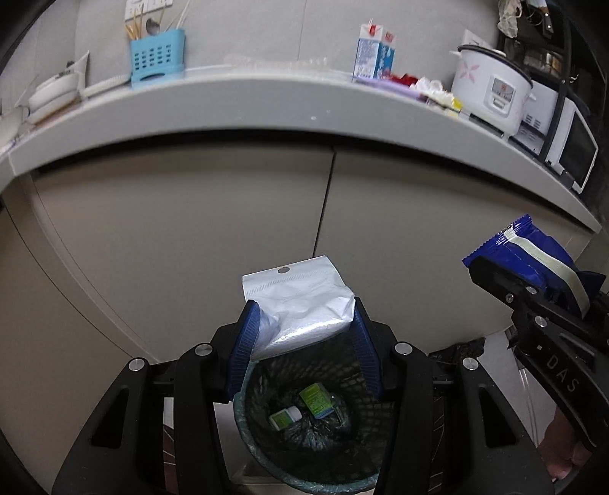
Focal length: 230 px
Prompt: How far from the camera would you say the green box @ [313, 399] is?
(A) 0.739 meters (B) 0.261 meters (C) 0.439 meters
Response: C

Prompt: How far off is the spot at [230, 115] from whoever took this picture?
(A) 0.054 meters (B) 0.141 meters (C) 0.227 meters (D) 0.087 meters
Response: B

Prompt: Camera-to-small bottle @ [286, 417] range?
(A) 0.407 meters (B) 0.231 meters
Response: A

Prompt: Determine whether the silver foil pouch @ [293, 293] or the spot at [445, 380] is closer to the camera.
(A) the silver foil pouch @ [293, 293] (B) the spot at [445, 380]
Response: B

Prompt: Need to know the nearer one: the spot at [395, 229] or the spot at [334, 331].
(A) the spot at [395, 229] (B) the spot at [334, 331]
Response: B

Prompt: How far is the spot at [387, 78] from me, looking through this camera?
(A) 0.285 meters (B) 0.203 meters (C) 0.401 meters
Response: A

Prompt: What's farther from the viewpoint: the spot at [327, 392] or the spot at [496, 230]?
(A) the spot at [496, 230] (B) the spot at [327, 392]
Response: B

Prompt: what's the real distance the spot at [230, 115] to the green box @ [313, 399]
(A) 0.283 meters (B) 0.153 meters (C) 0.083 meters (D) 0.523 meters
Response: D

